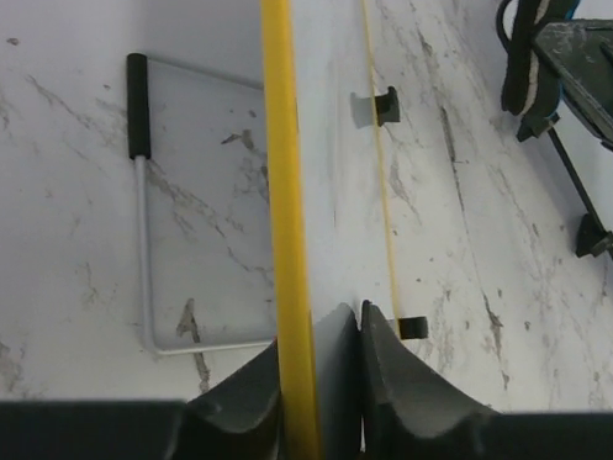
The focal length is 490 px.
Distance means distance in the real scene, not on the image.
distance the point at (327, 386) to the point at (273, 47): 7.0 cm.
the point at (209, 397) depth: 8.3 cm.
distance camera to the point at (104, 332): 21.4 cm.
